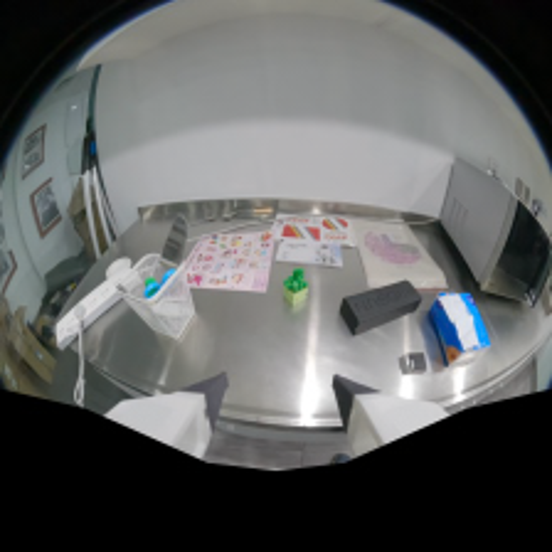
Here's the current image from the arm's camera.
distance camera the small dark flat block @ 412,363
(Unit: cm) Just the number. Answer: 26.9
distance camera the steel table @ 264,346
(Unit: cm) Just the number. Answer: 32.7
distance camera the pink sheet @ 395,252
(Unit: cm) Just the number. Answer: 49.2
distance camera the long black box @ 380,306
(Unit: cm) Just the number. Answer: 32.9
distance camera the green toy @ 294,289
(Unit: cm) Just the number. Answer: 37.1
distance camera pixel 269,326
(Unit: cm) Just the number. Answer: 35.5
